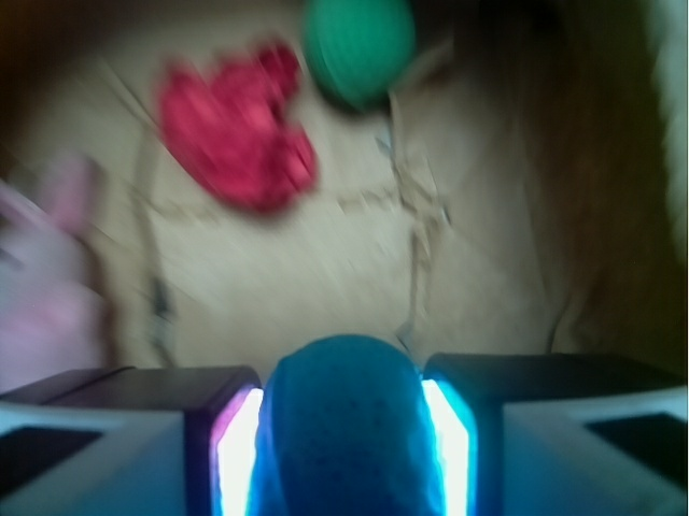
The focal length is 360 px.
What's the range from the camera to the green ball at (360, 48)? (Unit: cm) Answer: around 11.7 centimetres
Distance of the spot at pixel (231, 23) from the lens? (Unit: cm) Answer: around 14.3 centimetres
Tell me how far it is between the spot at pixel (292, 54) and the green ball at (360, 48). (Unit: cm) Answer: around 2.7 centimetres
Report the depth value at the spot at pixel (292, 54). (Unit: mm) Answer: around 129 millimetres
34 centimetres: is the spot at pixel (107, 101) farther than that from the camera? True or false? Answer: false
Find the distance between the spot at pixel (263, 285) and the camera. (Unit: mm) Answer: around 147 millimetres
